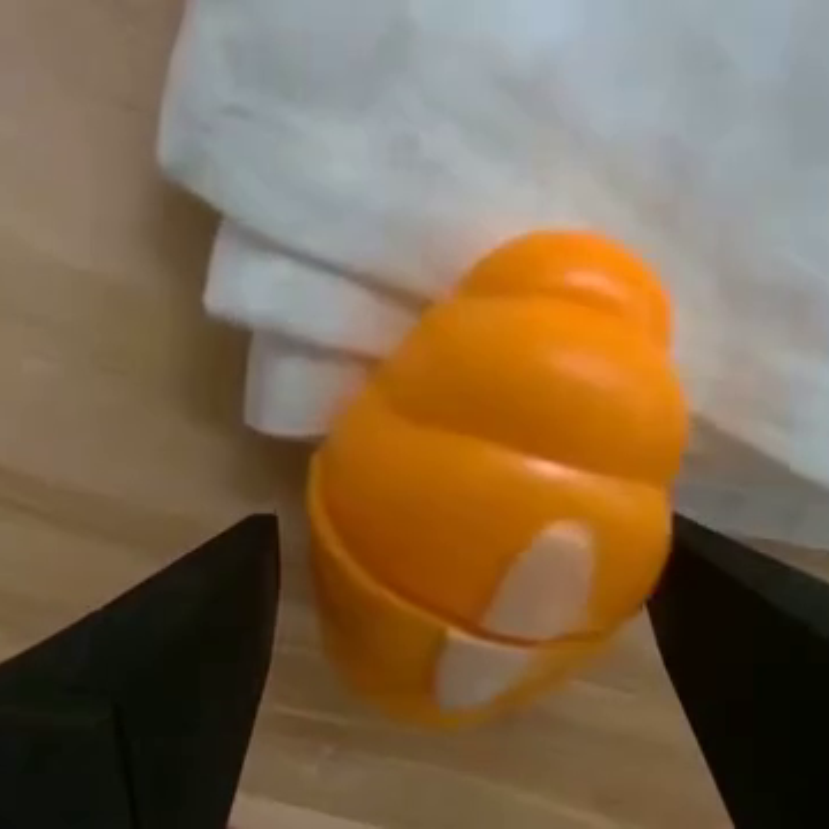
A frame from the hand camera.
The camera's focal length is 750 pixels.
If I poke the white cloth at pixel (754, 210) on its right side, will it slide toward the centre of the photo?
yes
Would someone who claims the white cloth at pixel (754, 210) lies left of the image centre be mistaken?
yes
